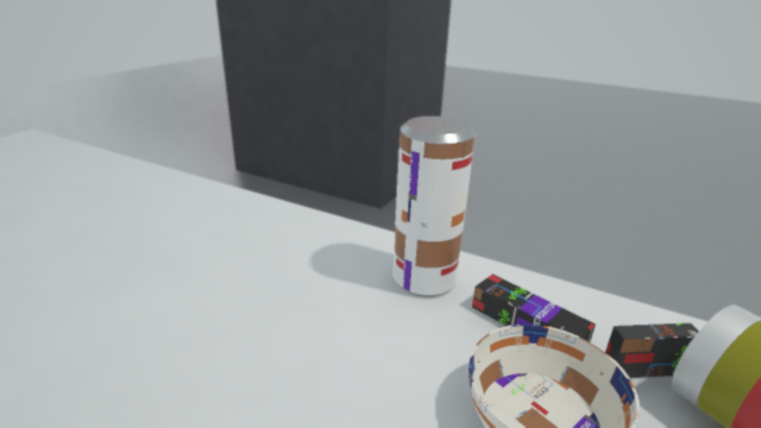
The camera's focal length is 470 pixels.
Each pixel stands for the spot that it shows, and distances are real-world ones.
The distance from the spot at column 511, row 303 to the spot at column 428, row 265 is 66 millimetres.
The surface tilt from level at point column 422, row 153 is 90°.
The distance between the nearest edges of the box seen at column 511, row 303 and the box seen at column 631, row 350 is 13 millimetres.
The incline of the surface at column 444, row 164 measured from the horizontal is 90°.
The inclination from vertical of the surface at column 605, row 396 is 23°.
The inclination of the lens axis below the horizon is 27°.
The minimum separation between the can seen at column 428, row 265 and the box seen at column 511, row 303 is 22 millimetres.
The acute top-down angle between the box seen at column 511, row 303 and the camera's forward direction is 46°.
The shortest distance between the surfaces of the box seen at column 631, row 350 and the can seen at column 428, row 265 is 118 millimetres.
